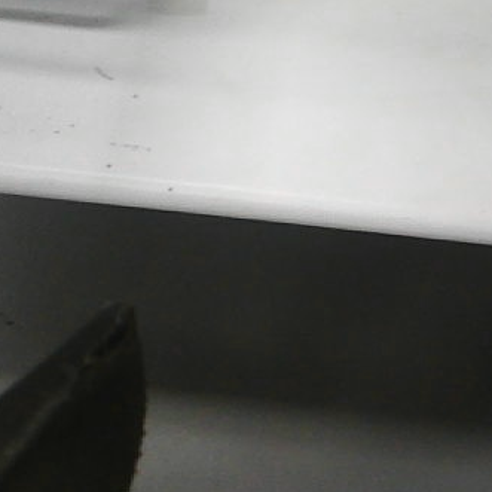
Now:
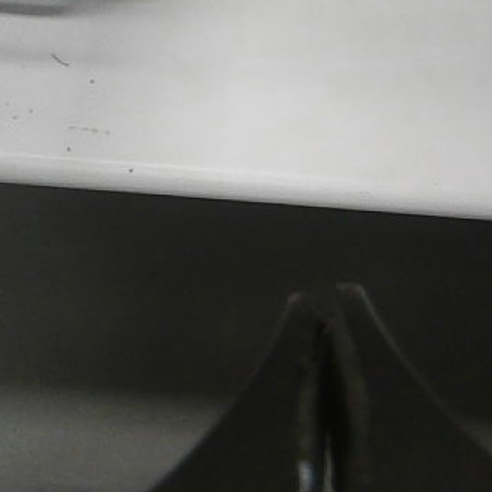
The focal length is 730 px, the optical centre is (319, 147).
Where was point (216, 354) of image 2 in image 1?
[246, 356]
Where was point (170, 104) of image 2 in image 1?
[213, 122]
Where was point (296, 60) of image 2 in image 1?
[344, 79]
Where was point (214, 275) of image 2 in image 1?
[246, 277]
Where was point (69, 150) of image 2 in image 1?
[111, 166]
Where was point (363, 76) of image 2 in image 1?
[413, 98]
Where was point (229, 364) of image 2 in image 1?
[259, 367]
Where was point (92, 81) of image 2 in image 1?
[136, 95]
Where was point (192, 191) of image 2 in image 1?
[234, 212]
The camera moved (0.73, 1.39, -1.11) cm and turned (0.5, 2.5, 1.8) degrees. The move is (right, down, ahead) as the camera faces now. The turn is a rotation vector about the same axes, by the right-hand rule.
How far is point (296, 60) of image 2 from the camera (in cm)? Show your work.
Match in image 1: (344, 79)
Lens distortion: small
With the camera's turn undone = (344, 79) rotated by (-0.5, -2.5, -1.8) degrees = (310, 85)
Shift in y = 85 - 60 = 25 px
Pixels from centre = 85 - 147 = -62 px
Depth = (focal length · move down - pixels from centre · move ahead) / shift = (730 · 1.39 - (-62) · (-1.11)) / 25 = (1014.7 - 68.82) / 25 = 945.88 / 25 = 37.8 cm
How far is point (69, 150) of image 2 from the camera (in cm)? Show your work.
Match in image 1: (111, 166)
Lens distortion: small
With the camera's turn undone = (111, 166) rotated by (-0.5, -2.5, -1.8) degrees = (77, 180)
Shift in y = 180 - 150 = 30 px
Pixels from centre = 180 - 147 = 33 px
Depth = (focal length · move down - pixels from centre · move ahead) / shift = (730 · 1.39 - 33 · (-1.11)) / 30 = (1014.7 - (-36.63)) / 30 = 1051.33 / 30 = 35.0 cm
